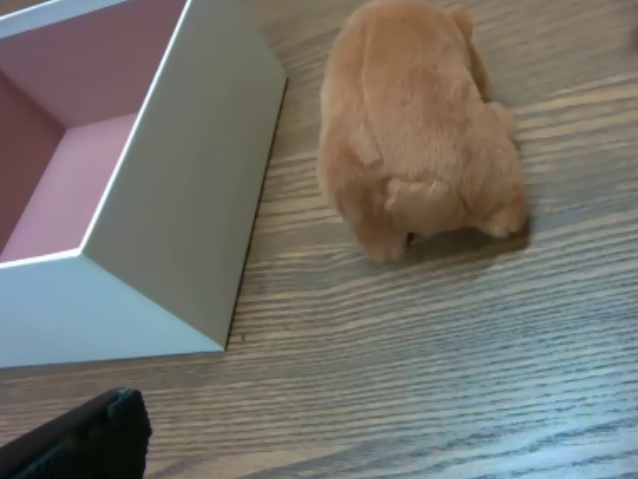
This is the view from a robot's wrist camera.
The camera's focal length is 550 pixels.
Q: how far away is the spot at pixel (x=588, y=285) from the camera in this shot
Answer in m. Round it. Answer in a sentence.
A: The range from the camera to the spot at pixel (x=588, y=285) is 0.21 metres.
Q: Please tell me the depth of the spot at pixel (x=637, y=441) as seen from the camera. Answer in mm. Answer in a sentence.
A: The spot at pixel (x=637, y=441) lies at roughly 173 millimetres from the camera.
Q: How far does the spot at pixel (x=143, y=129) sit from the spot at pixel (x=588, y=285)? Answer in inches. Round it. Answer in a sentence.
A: distance from the spot at pixel (x=588, y=285) to the spot at pixel (x=143, y=129) is roughly 7 inches
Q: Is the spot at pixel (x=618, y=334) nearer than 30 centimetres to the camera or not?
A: Yep
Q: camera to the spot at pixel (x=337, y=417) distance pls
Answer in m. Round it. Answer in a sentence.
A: Measured from the camera, the spot at pixel (x=337, y=417) is 0.23 metres away.
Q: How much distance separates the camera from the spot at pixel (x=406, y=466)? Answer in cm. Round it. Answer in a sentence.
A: Seen from the camera, the spot at pixel (x=406, y=466) lies at a depth of 20 centimetres.
